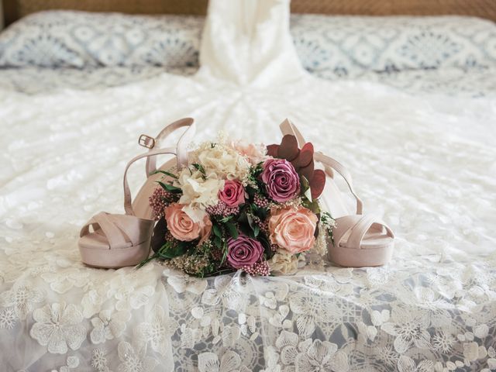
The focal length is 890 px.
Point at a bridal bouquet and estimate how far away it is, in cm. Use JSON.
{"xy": [240, 209], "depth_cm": 117.9}
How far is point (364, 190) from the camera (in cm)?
155.5
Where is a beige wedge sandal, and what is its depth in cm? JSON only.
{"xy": [137, 217], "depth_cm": 123.1}
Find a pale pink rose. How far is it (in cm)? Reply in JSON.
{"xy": [293, 229], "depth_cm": 116.1}
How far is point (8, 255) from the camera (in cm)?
125.7
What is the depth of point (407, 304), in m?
1.123
